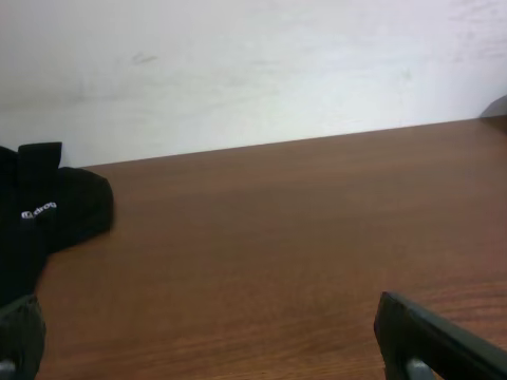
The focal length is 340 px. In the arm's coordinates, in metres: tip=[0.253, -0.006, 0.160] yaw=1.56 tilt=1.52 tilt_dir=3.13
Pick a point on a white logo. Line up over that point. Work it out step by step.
White logo: at (26, 215)
Going straight down, the gripper lands: below the picture
Offset right in the picture ~ -0.258 m
Offset up in the picture ~ 0.312 m
Picture right, in the arm's axes = (cos(yaw), sin(yaw)) = (cos(1.56), sin(1.56)) = (0.011, 1.000)
Picture up, in the arm's axes = (-sin(yaw), cos(yaw)) = (-1.000, 0.011)
Move = offset right * picture right + offset up * picture up = -0.258 * (0.011, 1.000) + 0.312 * (-1.000, 0.011) = (-0.315, -0.255) m
New position = tip + move = (0.253, -0.006) + (-0.315, -0.255) = (-0.062, -0.261) m
Distance to move = sqrt((-0.315)**2 + (-0.255)**2) = 0.405 m
Already lined up (within 0.02 m)? 0.405 >= 0.02, so no
